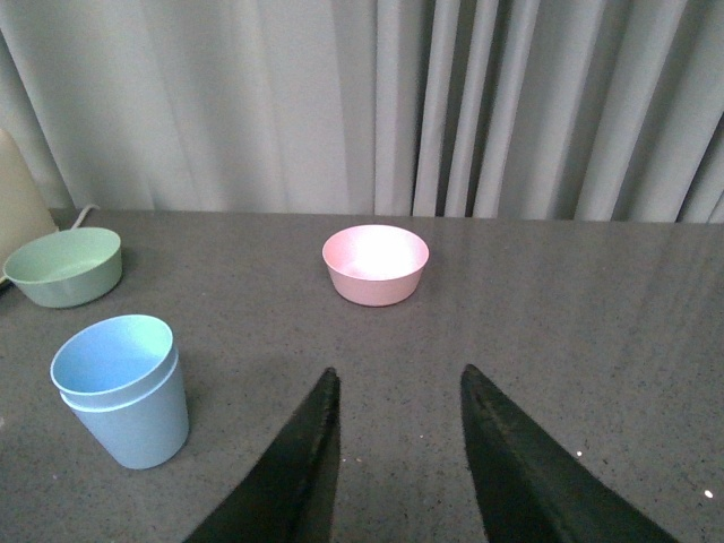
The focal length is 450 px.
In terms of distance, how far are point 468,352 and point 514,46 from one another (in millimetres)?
368

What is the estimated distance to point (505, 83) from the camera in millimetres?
558

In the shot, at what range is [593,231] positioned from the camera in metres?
0.640

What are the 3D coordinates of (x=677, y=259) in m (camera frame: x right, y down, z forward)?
(0.406, -0.022, 0.576)

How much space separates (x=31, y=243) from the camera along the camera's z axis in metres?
0.535

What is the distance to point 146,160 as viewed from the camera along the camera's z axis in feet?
2.218

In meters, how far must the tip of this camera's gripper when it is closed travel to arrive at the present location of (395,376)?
0.315

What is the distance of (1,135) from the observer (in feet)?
1.701

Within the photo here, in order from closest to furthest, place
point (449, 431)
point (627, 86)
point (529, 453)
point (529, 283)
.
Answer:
point (529, 453), point (449, 431), point (529, 283), point (627, 86)

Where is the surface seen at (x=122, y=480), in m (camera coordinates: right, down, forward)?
(-0.174, 0.148, 0.325)

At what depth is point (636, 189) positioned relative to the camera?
0.660m

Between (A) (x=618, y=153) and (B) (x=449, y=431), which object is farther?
(A) (x=618, y=153)

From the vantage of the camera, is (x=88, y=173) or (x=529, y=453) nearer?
(x=529, y=453)

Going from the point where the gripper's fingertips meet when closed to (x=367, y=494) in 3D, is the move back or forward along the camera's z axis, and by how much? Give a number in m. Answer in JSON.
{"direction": "forward", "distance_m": 0.216}

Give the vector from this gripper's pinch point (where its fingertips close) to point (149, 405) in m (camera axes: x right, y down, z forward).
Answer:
(-0.148, 0.063, 0.196)

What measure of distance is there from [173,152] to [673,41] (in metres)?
0.669

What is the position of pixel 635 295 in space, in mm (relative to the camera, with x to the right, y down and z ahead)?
(312, 22, 512)

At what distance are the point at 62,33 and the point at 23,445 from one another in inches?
20.48

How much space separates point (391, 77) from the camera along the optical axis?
558 millimetres

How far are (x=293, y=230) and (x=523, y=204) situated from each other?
349 millimetres

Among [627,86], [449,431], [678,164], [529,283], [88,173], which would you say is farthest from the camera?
[88,173]

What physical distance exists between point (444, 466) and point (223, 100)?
539mm

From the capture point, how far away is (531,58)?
553 mm

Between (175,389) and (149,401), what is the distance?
0.081ft

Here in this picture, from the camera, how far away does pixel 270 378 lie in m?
0.408

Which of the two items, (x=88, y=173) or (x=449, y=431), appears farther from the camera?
(x=88, y=173)

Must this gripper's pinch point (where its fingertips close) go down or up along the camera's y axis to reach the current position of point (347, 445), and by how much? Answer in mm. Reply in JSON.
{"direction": "down", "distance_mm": 108}
